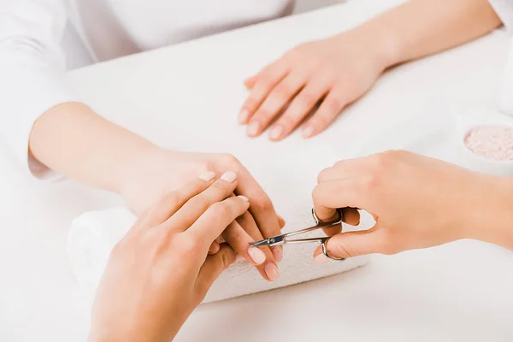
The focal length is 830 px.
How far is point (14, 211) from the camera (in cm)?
92.2
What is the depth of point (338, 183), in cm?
75.1
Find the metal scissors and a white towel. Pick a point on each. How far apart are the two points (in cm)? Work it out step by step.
Metal scissors: at (318, 239), depth ≈ 80.5 cm
White towel: at (240, 277), depth ≈ 80.8 cm
Difference in the image plane ≈ 8.4 cm
Depth difference = 80.8 - 80.5 = 0.3 cm
Straight-line distance = sqrt(difference in the image plane^2 + depth difference^2) = sqrt(8.4^2 + 0.3^2) = 8.4 cm
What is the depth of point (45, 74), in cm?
102.0
